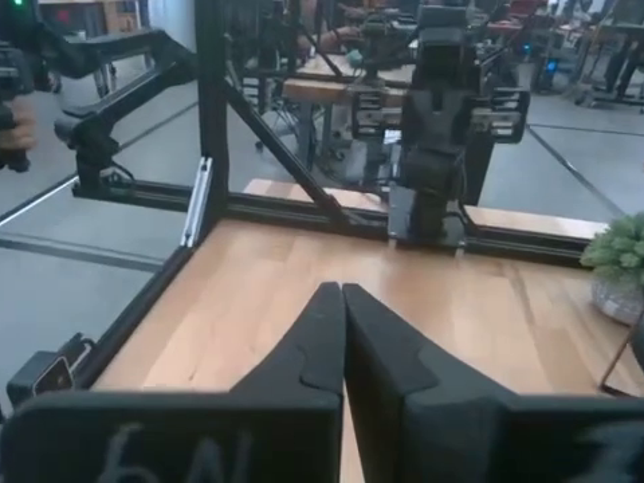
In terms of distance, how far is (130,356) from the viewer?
467 mm

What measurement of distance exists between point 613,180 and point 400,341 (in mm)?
4225

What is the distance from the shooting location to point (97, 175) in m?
0.77

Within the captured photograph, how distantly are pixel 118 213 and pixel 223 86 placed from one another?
2102 millimetres

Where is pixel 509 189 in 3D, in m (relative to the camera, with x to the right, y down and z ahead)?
(1.359, -0.377, 3.268)

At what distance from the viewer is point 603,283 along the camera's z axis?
0.60 metres

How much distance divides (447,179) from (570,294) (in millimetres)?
241

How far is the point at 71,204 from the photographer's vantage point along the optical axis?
2.54 m

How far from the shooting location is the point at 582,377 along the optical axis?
504 millimetres

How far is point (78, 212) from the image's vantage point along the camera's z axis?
2.46 m

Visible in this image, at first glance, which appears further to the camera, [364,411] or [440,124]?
[440,124]

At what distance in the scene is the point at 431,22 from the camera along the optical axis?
0.51 metres

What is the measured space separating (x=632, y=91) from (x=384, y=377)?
22.038 feet

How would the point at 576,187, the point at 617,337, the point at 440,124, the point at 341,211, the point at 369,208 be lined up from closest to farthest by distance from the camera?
1. the point at 440,124
2. the point at 617,337
3. the point at 341,211
4. the point at 369,208
5. the point at 576,187

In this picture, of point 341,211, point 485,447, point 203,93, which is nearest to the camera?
point 485,447

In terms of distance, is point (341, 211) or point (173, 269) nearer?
point (173, 269)

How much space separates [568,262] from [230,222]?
561mm

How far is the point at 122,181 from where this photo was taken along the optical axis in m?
0.81

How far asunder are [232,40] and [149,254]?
1.69 metres

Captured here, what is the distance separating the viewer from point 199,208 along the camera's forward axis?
2.288 feet

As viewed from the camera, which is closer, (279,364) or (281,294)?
(279,364)

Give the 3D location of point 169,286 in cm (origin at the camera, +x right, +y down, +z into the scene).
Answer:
(-21.0, 6.2, 58.4)

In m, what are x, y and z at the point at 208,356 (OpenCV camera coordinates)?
(-0.127, 0.128, 0.478)
